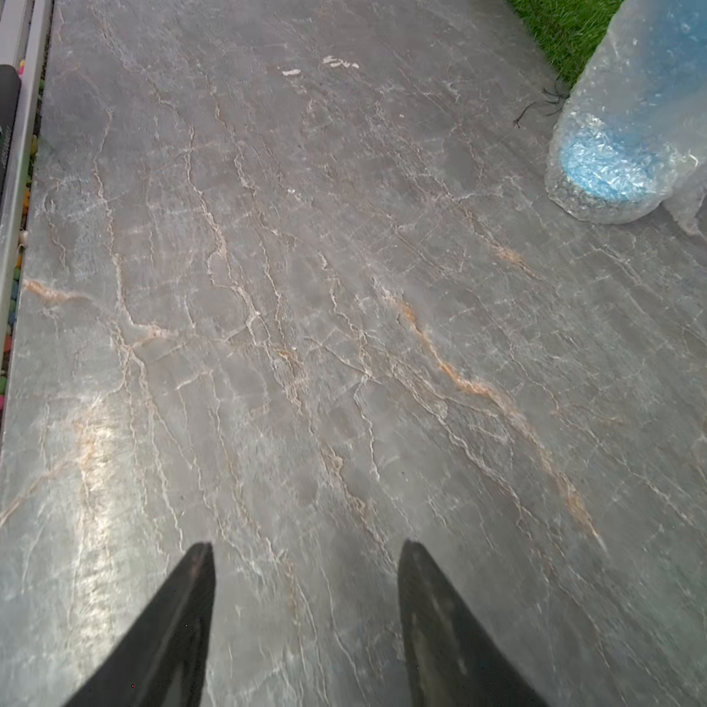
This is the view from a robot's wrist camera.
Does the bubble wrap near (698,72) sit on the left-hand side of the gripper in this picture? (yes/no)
no
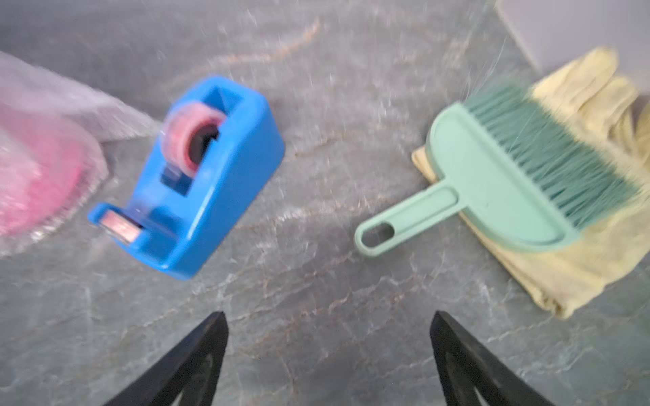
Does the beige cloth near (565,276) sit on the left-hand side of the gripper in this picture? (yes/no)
no
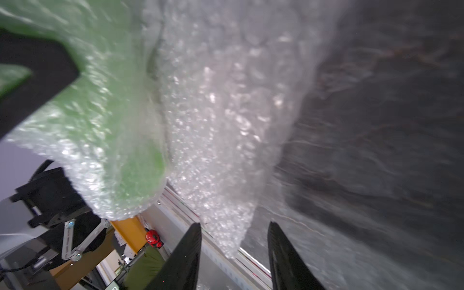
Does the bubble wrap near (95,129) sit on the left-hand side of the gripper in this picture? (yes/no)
yes
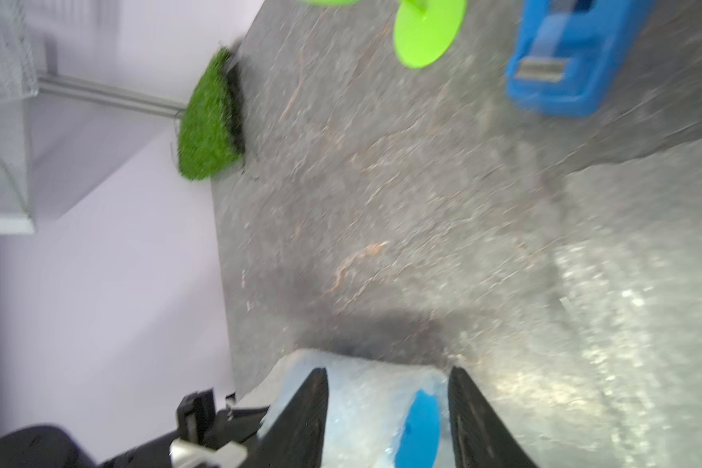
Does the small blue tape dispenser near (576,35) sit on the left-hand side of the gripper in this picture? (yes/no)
no
